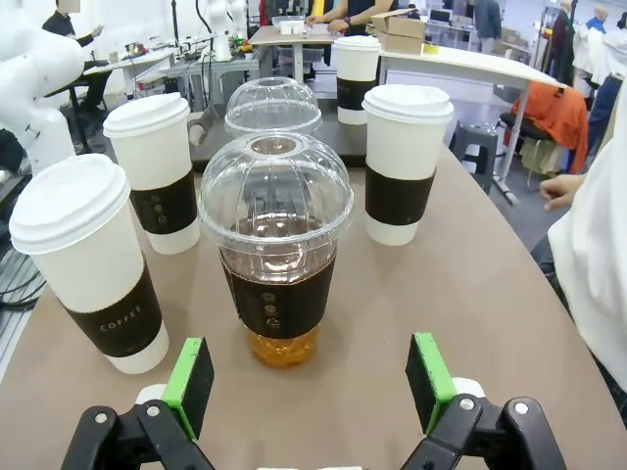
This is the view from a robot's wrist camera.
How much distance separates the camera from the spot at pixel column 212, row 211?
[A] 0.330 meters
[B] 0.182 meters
[B]
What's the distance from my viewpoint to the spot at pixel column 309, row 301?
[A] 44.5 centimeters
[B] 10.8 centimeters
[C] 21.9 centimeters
[C]
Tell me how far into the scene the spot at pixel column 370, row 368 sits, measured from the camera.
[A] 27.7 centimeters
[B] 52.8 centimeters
[A]
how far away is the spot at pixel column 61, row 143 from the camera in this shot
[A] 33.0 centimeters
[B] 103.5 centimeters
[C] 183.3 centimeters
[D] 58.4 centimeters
[D]
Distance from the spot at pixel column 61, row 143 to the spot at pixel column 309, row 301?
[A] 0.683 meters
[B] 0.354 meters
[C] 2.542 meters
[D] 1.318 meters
[A]
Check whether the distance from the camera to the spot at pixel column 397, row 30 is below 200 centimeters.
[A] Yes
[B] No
[A]
